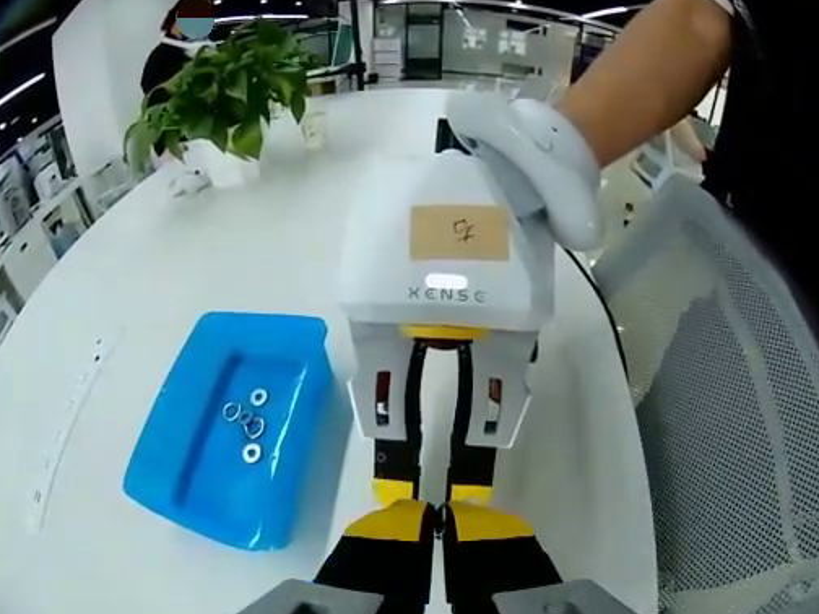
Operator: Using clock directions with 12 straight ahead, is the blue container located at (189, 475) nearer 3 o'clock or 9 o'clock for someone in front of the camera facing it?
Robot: 3 o'clock
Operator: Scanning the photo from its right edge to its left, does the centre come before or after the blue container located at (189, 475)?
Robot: before
